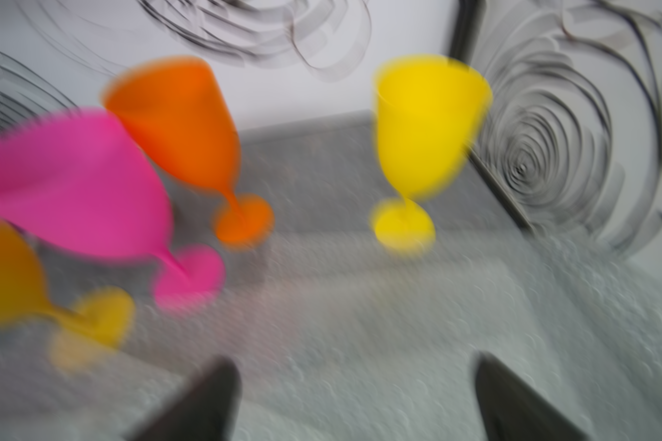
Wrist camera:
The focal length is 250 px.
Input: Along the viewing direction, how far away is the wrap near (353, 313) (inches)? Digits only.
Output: 10.2
